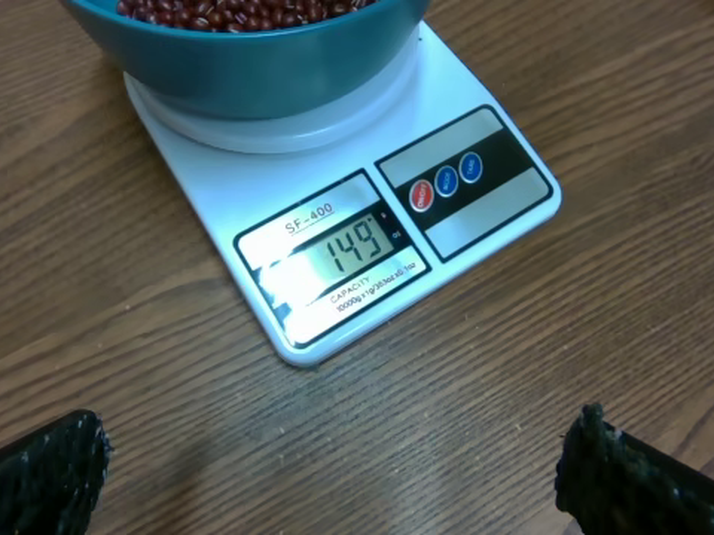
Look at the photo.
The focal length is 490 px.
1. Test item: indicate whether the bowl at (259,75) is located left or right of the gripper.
left
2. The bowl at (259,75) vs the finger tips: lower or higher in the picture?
higher
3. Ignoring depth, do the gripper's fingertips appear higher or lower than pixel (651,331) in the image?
lower
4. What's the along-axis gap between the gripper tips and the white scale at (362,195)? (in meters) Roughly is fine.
0.14
